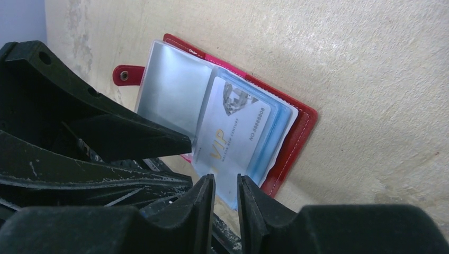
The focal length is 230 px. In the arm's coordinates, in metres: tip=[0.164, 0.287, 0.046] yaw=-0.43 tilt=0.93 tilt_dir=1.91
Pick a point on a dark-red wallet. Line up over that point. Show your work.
Dark-red wallet: at (294, 138)
Going straight down, the gripper lands at: (248, 162)
Offset right in the image ≈ 0.029 m
Offset up in the image ≈ 0.020 m
Image right, in the arm's axes = (cos(yaw), sin(yaw)) = (cos(-0.43), sin(-0.43)) = (0.909, -0.417)
Image up, in the arm's axes = (-sin(yaw), cos(yaw)) = (0.417, 0.909)
Move = offset right × image right + offset up × image up = 0.029 × (0.909, -0.417) + 0.020 × (0.417, 0.909) = (0.035, 0.006) m
New position = tip + move = (0.164, 0.287) + (0.035, 0.006) = (0.199, 0.293) m
Distance to move = √(0.035² + 0.006²) = 0.036 m
Lined up before moving (within 0.02 m)? 0.036 ≥ 0.02, so no
